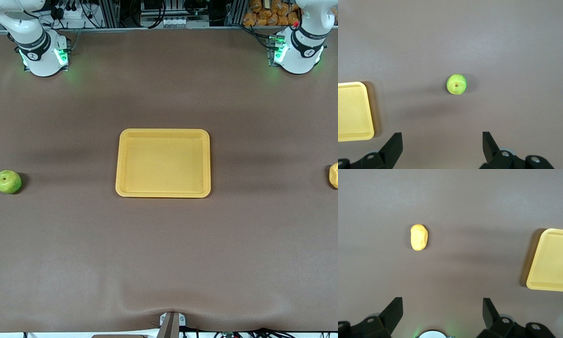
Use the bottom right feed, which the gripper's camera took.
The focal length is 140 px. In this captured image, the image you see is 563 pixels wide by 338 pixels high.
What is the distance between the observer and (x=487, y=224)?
50.9cm

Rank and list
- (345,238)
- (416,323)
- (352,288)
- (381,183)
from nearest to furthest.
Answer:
1. (381,183)
2. (345,238)
3. (352,288)
4. (416,323)

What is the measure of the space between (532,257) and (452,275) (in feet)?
1.109

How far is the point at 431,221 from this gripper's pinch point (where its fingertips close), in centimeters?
38.7

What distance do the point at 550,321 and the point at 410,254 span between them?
0.724 m

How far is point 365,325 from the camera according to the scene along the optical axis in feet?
0.323

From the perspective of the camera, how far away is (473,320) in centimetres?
63.4

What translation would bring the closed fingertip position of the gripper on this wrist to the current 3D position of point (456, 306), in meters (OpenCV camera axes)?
(0.035, 0.168, 0.443)

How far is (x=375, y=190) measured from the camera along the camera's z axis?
0.458 m

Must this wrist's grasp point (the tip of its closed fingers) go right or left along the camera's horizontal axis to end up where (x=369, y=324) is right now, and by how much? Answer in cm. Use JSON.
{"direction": "left", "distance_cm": 4.9}

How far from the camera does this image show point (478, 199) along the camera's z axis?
0.482 meters

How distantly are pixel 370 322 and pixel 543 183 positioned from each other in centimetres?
61.4

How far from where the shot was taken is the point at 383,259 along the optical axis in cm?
53.2

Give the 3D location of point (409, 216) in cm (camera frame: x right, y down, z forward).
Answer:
(-15.2, -13.8, 49.1)

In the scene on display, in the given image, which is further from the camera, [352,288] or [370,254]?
[352,288]

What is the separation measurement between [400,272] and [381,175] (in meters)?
0.351

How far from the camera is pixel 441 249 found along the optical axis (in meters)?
0.530

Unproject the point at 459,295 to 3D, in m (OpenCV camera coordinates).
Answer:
(0.034, 0.178, 0.592)

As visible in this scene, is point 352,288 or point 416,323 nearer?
point 352,288

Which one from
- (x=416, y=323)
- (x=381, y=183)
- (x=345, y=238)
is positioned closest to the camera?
(x=381, y=183)

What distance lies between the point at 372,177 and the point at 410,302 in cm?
49.6

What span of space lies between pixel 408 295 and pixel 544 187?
2.188 feet

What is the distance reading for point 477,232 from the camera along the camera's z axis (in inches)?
20.33

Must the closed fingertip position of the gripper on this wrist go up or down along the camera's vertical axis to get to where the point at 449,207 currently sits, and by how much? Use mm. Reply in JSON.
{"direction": "up", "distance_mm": 233}

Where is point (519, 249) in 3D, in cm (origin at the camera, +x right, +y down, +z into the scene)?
(27.1, -2.2, 54.3)

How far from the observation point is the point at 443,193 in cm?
47.2

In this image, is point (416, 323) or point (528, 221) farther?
point (416, 323)
